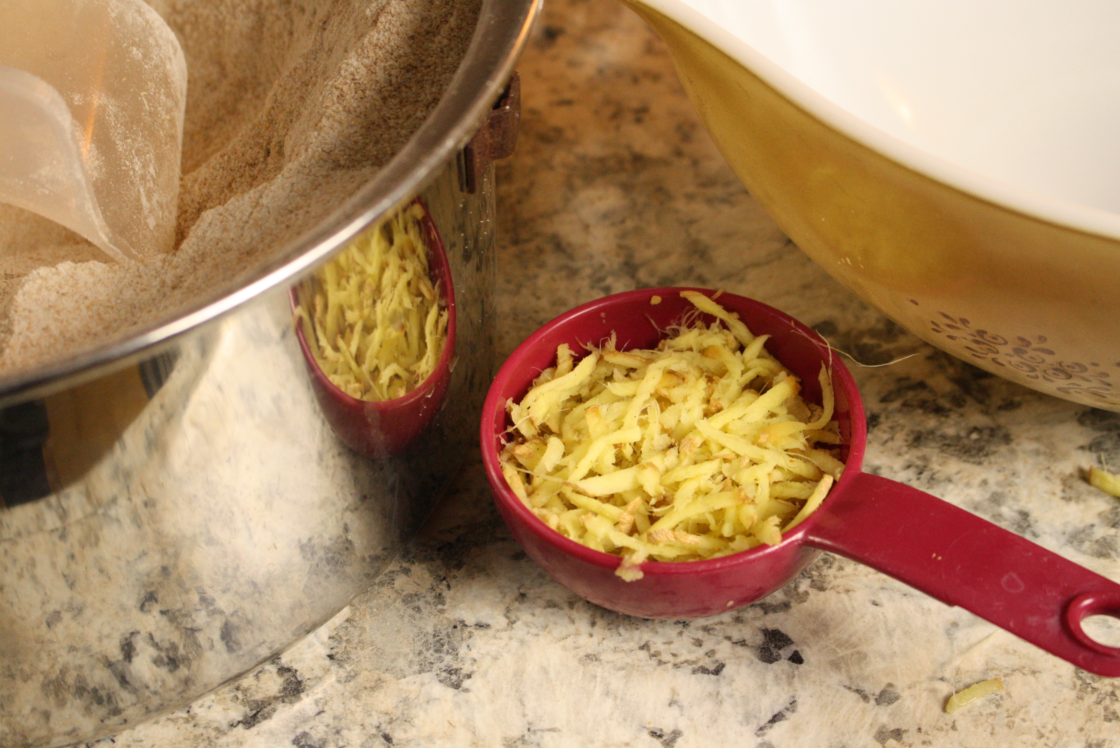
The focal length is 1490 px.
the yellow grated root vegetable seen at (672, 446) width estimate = 0.068 metres.
